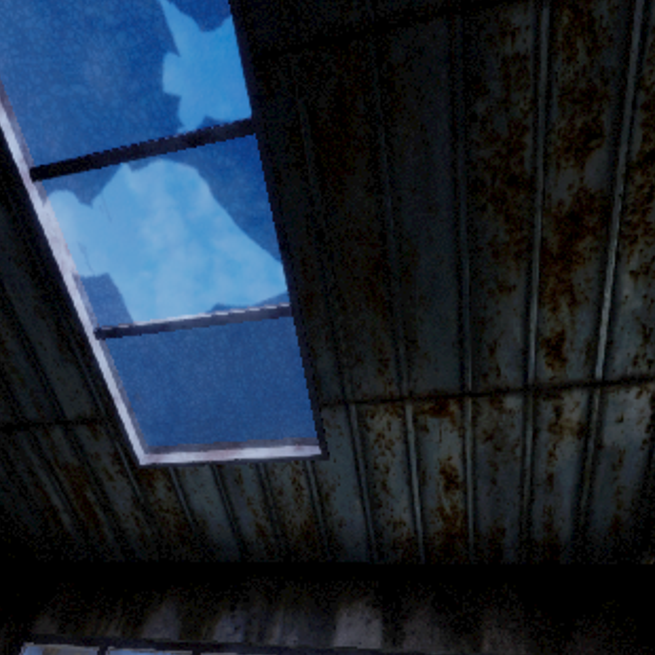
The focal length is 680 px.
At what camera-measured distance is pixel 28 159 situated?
17.6 feet

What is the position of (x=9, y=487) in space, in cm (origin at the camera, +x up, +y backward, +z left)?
(-179, -705, 361)

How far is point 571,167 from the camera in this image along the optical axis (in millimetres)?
4995

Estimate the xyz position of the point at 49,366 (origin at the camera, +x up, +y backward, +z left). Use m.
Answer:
(-0.37, -6.14, 2.64)

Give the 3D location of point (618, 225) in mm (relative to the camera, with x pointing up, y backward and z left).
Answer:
(601, -5158, -1871)

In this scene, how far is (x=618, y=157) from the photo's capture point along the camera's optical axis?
495 centimetres

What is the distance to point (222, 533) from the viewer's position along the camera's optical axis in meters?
7.08

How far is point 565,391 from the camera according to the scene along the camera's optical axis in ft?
19.1

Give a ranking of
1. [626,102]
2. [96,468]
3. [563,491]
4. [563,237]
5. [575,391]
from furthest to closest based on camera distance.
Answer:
1. [96,468]
2. [563,491]
3. [575,391]
4. [563,237]
5. [626,102]

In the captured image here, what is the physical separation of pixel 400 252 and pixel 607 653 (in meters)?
3.95

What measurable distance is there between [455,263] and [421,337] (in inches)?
25.4

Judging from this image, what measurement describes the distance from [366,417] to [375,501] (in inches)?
41.0

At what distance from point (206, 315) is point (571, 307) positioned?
2.80m

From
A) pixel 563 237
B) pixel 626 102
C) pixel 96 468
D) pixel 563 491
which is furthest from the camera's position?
pixel 96 468

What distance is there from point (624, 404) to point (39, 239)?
16.1 feet

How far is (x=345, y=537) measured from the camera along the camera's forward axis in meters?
6.92

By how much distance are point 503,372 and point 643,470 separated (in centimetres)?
155

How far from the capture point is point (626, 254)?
17.2ft

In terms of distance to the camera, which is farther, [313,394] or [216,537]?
[216,537]

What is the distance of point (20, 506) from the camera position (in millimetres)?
7195

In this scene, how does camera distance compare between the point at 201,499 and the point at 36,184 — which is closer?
the point at 36,184

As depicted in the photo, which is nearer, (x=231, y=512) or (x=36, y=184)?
(x=36, y=184)

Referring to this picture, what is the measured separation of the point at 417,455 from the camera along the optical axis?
20.6ft
